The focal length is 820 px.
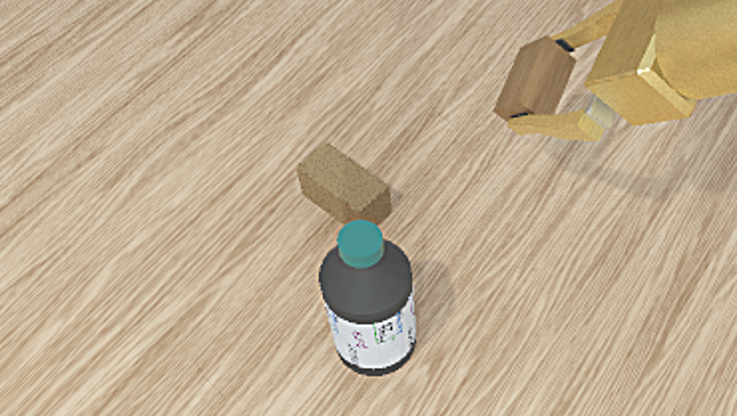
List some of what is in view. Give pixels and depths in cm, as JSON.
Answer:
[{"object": "block", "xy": [536, 80], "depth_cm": 60.8}, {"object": "box", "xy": [343, 188], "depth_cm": 71.9}, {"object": "bottle", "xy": [369, 299], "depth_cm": 56.9}]

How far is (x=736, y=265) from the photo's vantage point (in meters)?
0.691

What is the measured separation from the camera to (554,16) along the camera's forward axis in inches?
34.94

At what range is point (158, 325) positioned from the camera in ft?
2.300

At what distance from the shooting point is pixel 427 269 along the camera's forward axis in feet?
2.339

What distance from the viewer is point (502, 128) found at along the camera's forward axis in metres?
0.801
